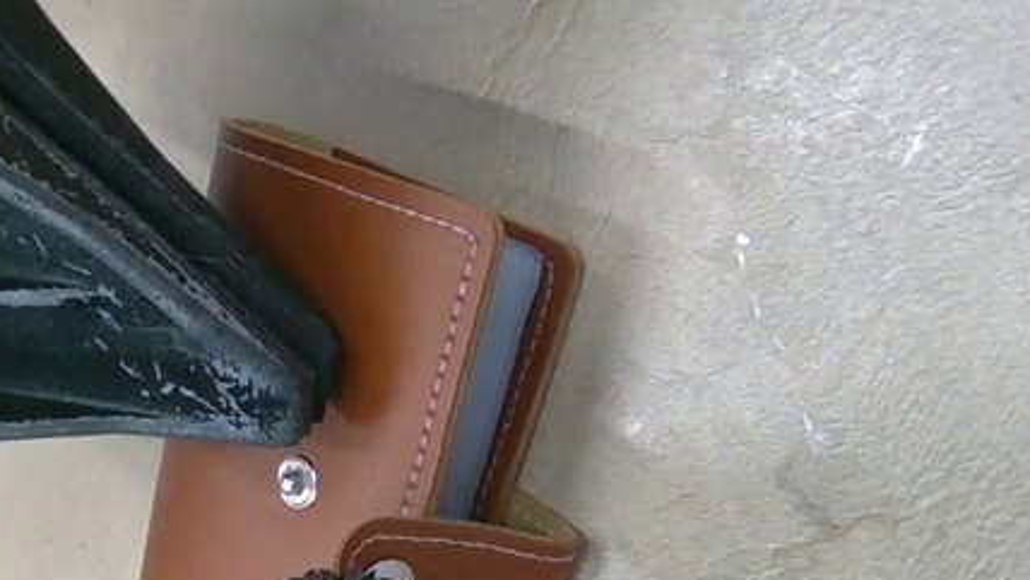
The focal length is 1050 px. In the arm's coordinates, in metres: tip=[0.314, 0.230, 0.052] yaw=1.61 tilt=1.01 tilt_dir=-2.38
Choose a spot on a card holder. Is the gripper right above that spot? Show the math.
Card holder: pixel (444, 285)
Where the gripper would land: (476, 509)
Error right in the image ≈ 0.004 m
Error up in the image ≈ 0.037 m
Image right, in the arm's axes = (cos(yaw), sin(yaw)) = (cos(1.61), sin(1.61)) = (-0.039, 0.999)
Image up, in the arm's axes = (-sin(yaw), cos(yaw)) = (-0.999, -0.039)
Move = error right × image right + error up × image up = 0.004 × (-0.039, 0.999) + 0.037 × (-0.999, -0.039) = (-0.037, 0.003) m
Goal = tip + move = (0.314, 0.230) + (-0.037, 0.003) = (0.277, 0.233) m
Distance to move = √((-0.037)² + 0.003²) = 0.037 m
Lined up (within 0.02 m)? 0.037 ≥ 0.02, so no
